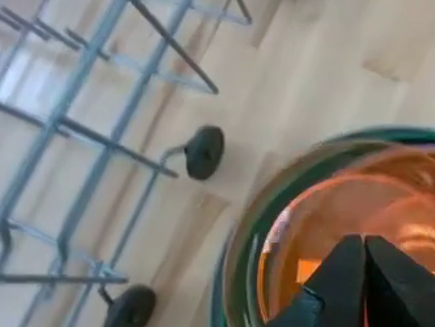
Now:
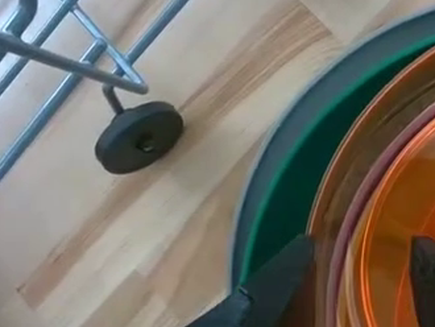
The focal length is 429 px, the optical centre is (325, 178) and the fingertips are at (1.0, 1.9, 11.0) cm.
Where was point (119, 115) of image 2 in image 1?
[111, 305]
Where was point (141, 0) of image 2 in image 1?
[105, 224]
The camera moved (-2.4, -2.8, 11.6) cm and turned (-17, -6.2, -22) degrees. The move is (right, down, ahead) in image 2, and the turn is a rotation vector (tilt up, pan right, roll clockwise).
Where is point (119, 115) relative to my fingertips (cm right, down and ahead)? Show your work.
In image 1: (111, 305)
Lens distortion: small
Corrected for the turn = (111, 305) rotated by (17, 6.2, 22) degrees = (162, 100)
Disparity in x = 162 − 119 = 43 px
Pixels from centre = 162 − 325 = -163 px
Depth = (focal length × move right − pixels from centre × move ahead) / disparity = (429 × (-2.4) − (-163) × 11.6) / 43 = (-1029.6 − (-1890.8)) / 43 = 861.2 / 43 = 20.0 cm
Right of the camera = (x − centre x) × depth / focal length = (119 − 325) × 20.0 / 429 = -9.6 cm
Down from the camera = (y − centre y) × depth / focal length = (115 − 178) × 20.0 / 429 = -2.9 cm
Offset = (right, down, depth) − fingertips = (-9.6, -2.9, 20.0) − (1.0, 1.9, 11.0) = (-10.6, -4.8, 9.0) cm
Would the fingertips close on that exact spot? no
